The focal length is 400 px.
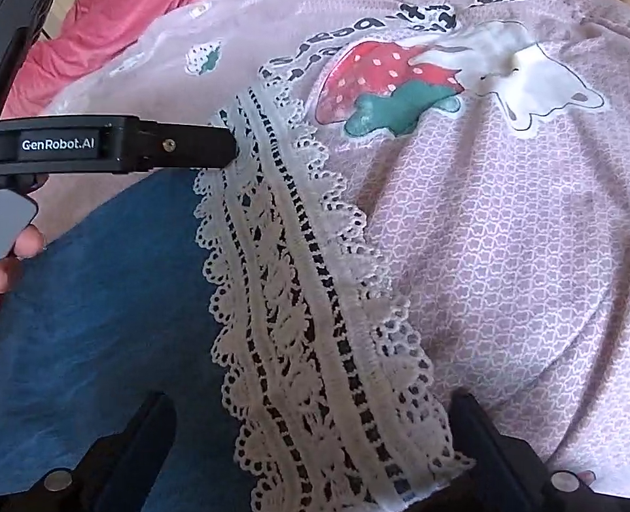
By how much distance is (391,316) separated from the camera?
0.108 m

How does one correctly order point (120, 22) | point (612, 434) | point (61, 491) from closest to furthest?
1. point (61, 491)
2. point (612, 434)
3. point (120, 22)

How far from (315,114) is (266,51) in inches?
5.68

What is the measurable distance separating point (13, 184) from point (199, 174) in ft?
0.314

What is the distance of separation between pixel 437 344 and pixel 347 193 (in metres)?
0.065

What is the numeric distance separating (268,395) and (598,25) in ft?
0.932

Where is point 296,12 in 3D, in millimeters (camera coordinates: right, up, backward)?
(-17, 231, -329)

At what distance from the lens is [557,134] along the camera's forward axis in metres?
0.143

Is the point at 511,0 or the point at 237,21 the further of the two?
the point at 237,21

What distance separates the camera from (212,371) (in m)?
0.134

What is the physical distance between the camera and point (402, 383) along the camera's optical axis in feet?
0.312

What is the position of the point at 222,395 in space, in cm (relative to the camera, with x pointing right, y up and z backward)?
(-3.2, -4.7, -12.8)

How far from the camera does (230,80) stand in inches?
11.99

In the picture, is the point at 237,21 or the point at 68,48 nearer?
the point at 237,21

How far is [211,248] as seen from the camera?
0.168 metres

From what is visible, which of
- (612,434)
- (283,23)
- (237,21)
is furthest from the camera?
(237,21)

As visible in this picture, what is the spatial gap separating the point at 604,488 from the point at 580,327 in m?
0.051

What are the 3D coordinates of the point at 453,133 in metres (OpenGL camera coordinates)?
(0.054, 0.049, -0.146)

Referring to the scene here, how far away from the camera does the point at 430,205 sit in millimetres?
131

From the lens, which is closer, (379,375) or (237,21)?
(379,375)

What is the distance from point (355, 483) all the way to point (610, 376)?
0.269 feet

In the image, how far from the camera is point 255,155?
0.569 feet

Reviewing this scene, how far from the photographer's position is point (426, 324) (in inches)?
4.54
